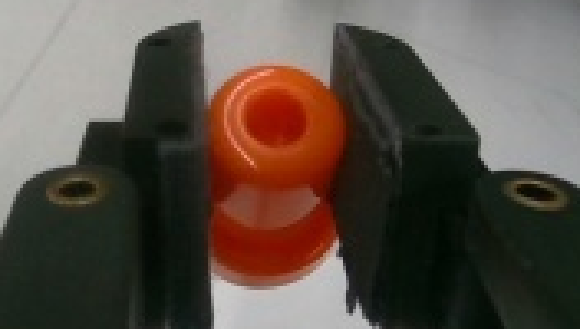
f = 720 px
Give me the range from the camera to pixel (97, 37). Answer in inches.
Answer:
9.5in
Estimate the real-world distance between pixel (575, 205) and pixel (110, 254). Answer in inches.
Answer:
1.8in
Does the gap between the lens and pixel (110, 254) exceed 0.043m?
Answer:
yes
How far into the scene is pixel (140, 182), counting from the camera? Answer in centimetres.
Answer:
7.7cm
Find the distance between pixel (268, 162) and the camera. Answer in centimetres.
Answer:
9.4cm
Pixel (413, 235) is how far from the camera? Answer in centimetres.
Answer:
8.3cm
